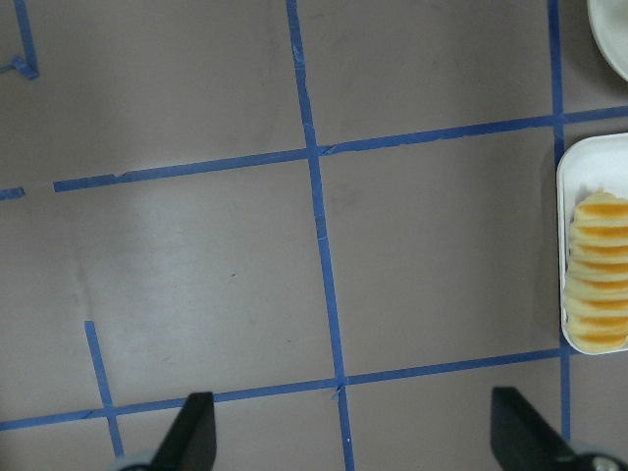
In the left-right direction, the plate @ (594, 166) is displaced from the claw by 254 millimetres right.
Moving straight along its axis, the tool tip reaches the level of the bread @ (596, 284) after 261 millimetres.
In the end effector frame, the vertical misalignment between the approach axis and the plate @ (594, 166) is 97 millimetres up.
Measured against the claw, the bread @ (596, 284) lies right.
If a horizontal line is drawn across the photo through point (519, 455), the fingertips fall above it.
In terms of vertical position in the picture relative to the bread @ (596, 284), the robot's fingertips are further down.
